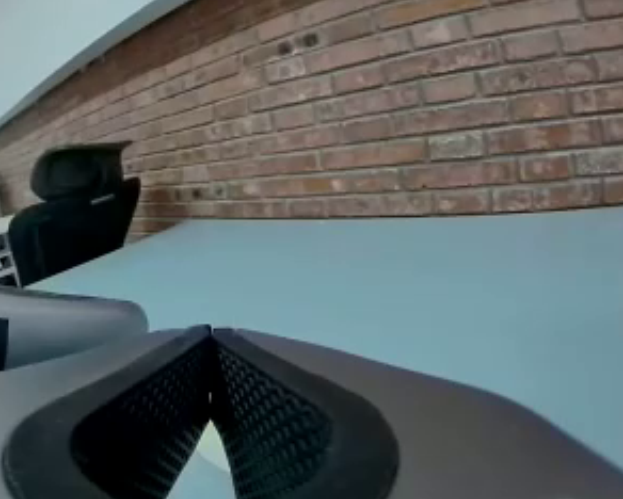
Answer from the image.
Query: Which is the far one, the surface at (212, 288) or the black chair near (71, 197)?
Result: black chair near (71, 197)
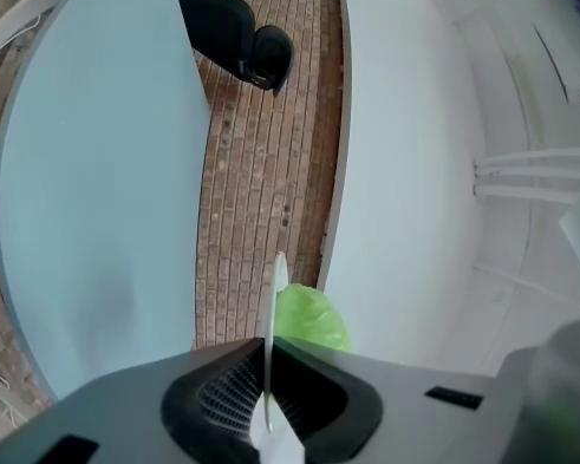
Query: Which is the far one, the surface at (164, 228) or the surface at (196, 189)?
Result: surface at (196, 189)
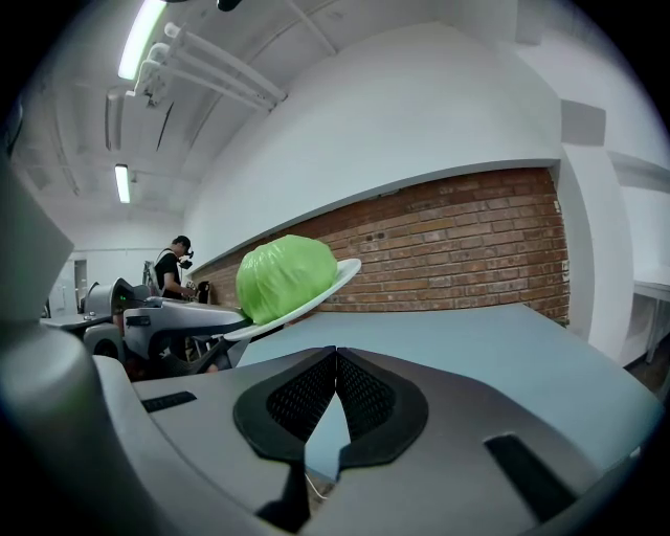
Query: Which is the far one, the surface at (419, 179) or the surface at (423, 333)?
Result: surface at (419, 179)
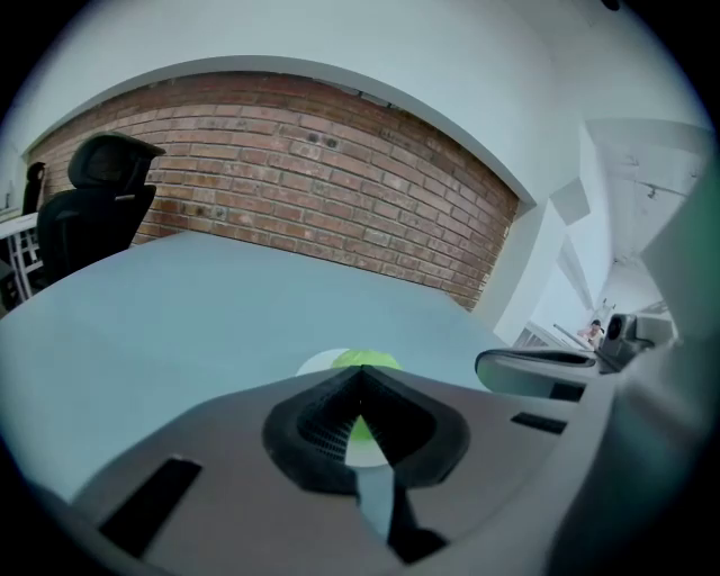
Query: Which is the far one, the surface at (240, 317) or the surface at (251, 361)?
Result: surface at (240, 317)
